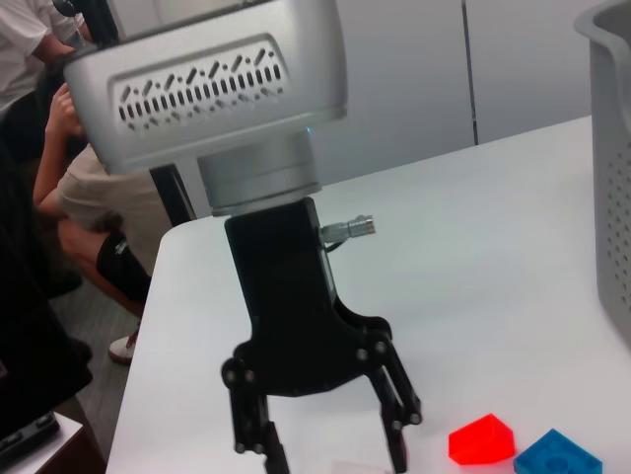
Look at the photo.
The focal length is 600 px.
camera to the spot at (341, 365) distance pls
A. 45.1 centimeters
B. 27.8 centimeters
C. 73.3 centimeters
D. 119.0 centimeters
B.
Distance from camera: which is greater, the spot at (199, 401) or the spot at (177, 110)?
A. the spot at (199, 401)
B. the spot at (177, 110)
A.
What's the straight distance from the spot at (199, 401) over to the spot at (341, 365)?
A. 11.9 centimeters
B. 7.2 centimeters
C. 33.2 centimeters
D. 19.9 centimeters
D.
Quick one: the spot at (589, 208) nearer the lens than the spot at (259, 72)?
A. No
B. Yes
A.
Which is further off, the spot at (271, 230) or the spot at (414, 279)?
A. the spot at (414, 279)
B. the spot at (271, 230)
A.
Roughly how far is the spot at (589, 208) from the spot at (271, 230) in the actual scene?
A. 385.1 centimeters
B. 37.1 centimeters
C. 176.5 centimeters
D. 80.9 centimeters
B.
Not the pixel distance, the real one: how far is the spot at (414, 279) from the spot at (259, 72)?
A. 20.5 centimeters
B. 13.2 centimeters
C. 31.6 centimeters
D. 48.9 centimeters
C.
